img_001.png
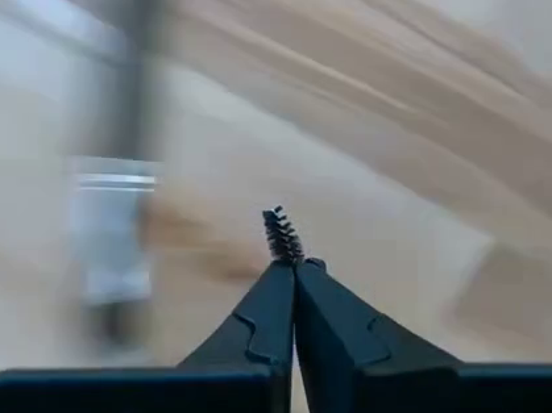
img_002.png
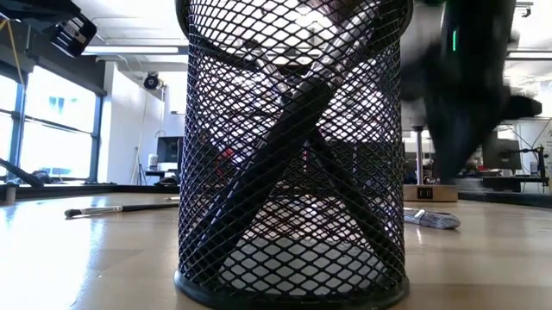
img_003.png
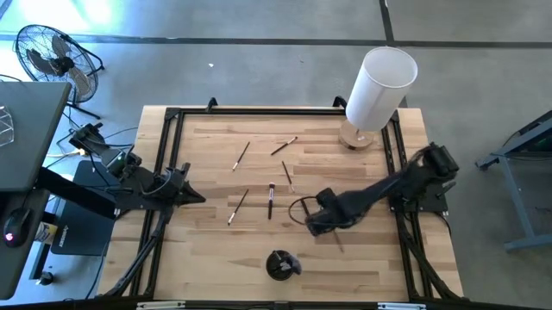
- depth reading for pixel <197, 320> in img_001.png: 147 millimetres.
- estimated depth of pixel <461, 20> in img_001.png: 140 millimetres.
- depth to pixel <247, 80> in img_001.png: 138 millimetres.
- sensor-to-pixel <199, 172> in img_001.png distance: 141 millimetres.
